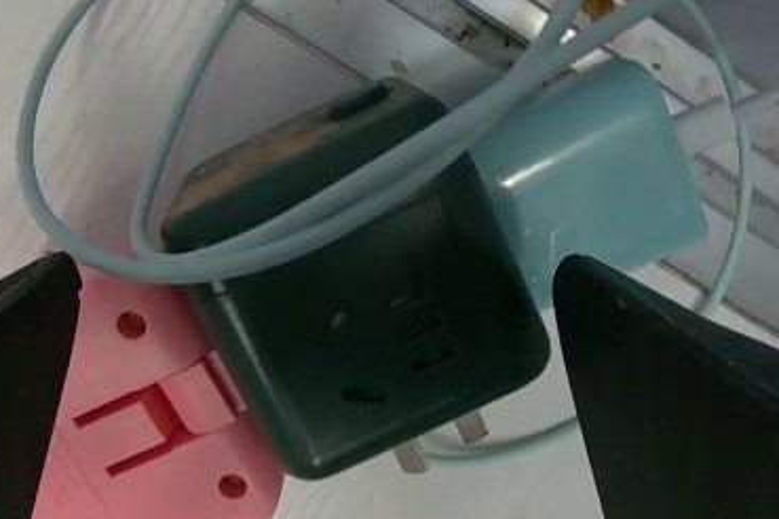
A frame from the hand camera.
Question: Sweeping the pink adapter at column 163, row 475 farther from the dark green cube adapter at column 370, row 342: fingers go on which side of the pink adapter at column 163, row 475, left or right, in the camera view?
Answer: right

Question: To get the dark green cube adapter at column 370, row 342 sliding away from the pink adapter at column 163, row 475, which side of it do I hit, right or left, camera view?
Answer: left

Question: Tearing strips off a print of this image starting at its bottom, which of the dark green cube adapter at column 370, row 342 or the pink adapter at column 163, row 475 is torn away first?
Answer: the pink adapter

